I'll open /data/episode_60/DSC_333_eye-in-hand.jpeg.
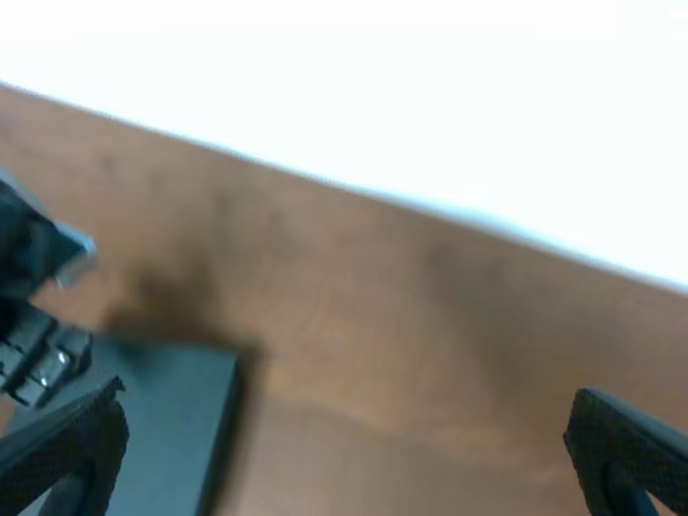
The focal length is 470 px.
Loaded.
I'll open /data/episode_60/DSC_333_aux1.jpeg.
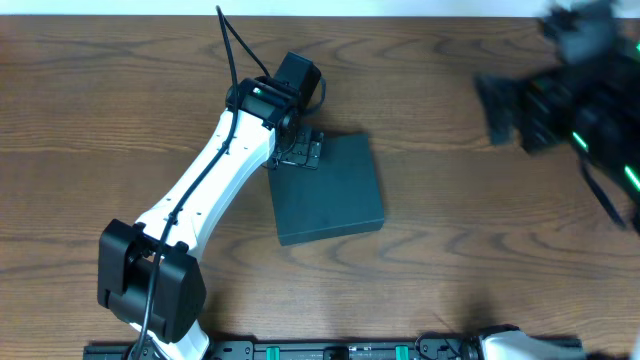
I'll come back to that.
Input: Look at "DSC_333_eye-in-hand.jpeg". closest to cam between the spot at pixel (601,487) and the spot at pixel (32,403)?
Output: The spot at pixel (601,487).
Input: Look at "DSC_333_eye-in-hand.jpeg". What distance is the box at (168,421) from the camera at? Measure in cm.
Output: 46 cm.
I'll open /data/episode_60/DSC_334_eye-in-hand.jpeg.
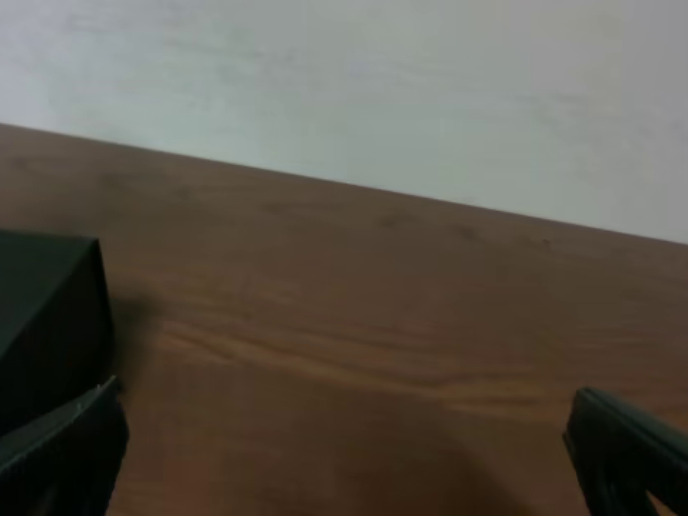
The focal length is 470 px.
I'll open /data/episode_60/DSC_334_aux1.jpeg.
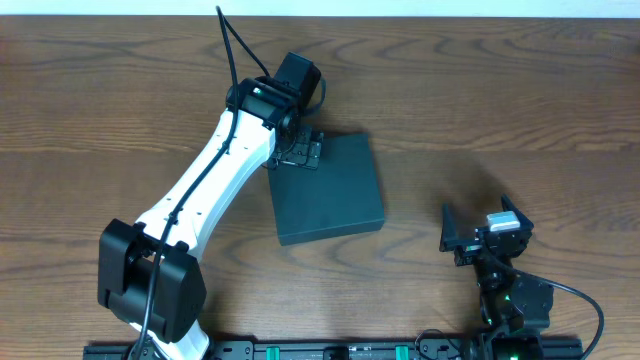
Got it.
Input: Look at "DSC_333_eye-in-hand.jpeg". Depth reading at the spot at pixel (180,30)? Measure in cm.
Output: 59 cm.
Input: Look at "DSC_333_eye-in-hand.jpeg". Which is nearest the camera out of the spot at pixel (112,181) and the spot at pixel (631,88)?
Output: The spot at pixel (631,88).
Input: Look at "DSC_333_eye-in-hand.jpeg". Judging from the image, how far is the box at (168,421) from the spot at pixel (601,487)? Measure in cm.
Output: 46 cm.
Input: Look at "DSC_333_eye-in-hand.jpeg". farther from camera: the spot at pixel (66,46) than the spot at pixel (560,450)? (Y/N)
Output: Y.
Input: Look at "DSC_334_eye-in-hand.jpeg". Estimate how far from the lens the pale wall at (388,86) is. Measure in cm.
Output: 54 cm.
